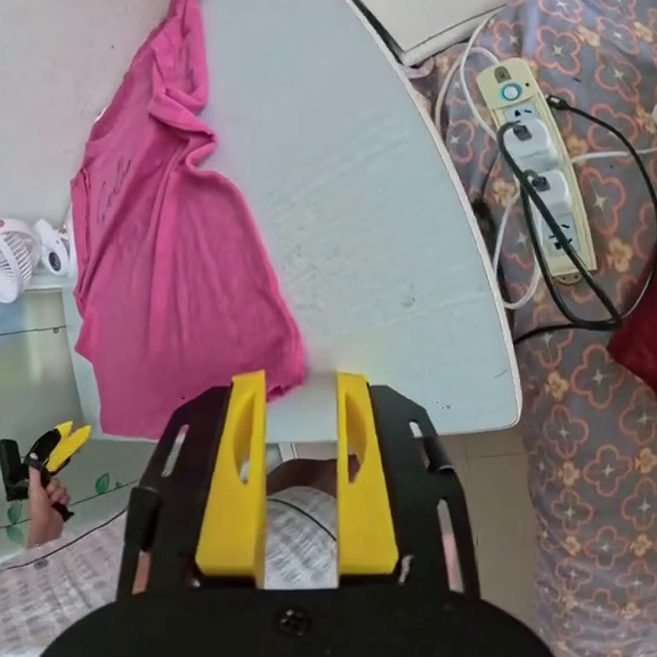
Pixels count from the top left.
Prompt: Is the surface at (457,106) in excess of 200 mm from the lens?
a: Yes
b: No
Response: a

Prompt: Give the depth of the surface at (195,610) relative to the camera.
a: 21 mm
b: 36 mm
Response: b

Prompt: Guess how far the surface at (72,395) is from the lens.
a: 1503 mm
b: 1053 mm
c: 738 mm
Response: c

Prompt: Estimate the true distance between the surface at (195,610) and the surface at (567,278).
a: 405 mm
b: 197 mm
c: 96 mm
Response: a

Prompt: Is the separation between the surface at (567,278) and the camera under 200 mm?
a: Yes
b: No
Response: b

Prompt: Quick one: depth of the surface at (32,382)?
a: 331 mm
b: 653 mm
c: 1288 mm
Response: b

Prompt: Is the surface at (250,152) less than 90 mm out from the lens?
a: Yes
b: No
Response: b

